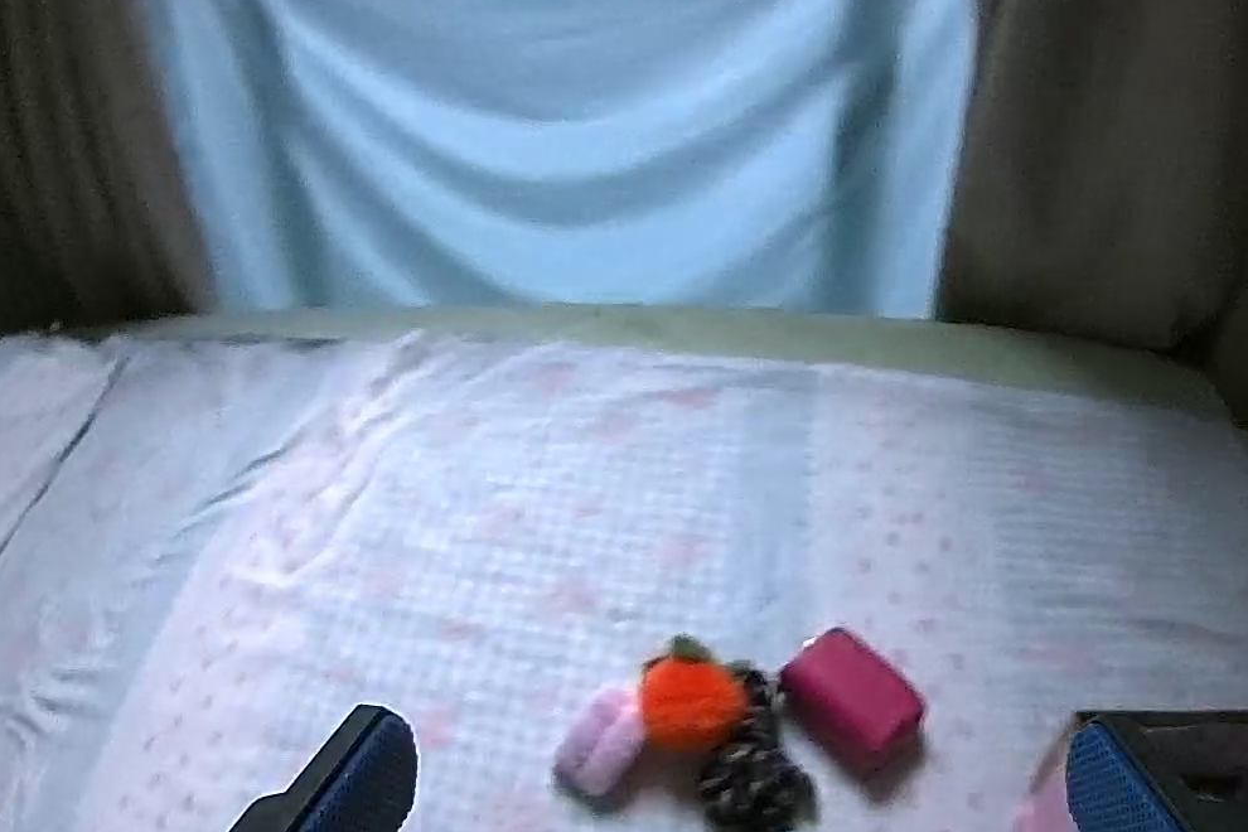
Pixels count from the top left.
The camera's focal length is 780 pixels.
depth at the orange pom-pom (mm) ... 518
the orange pom-pom aperture needed (mm) ... 74
